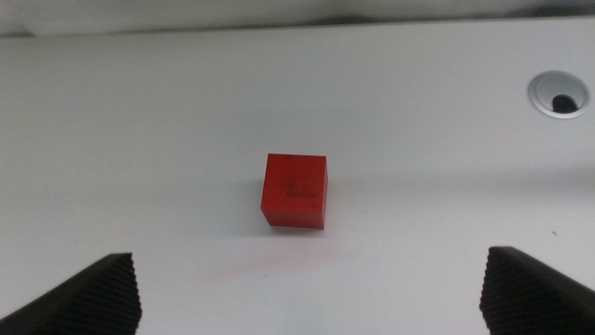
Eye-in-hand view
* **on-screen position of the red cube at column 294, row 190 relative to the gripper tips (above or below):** Above
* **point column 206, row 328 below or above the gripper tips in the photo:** Below
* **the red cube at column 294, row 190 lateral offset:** Left 1.0 centimetres
